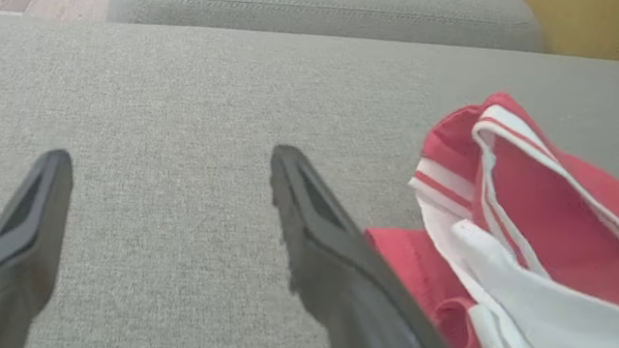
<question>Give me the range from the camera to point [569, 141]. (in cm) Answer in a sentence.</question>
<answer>From where the picture was taken, point [569, 141] is about 38 cm away.</answer>
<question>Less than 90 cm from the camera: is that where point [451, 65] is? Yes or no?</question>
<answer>Yes</answer>
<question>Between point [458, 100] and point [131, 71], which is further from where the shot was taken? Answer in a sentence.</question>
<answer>Measured from the camera, the farther of point [131, 71] and point [458, 100] is point [458, 100].</answer>
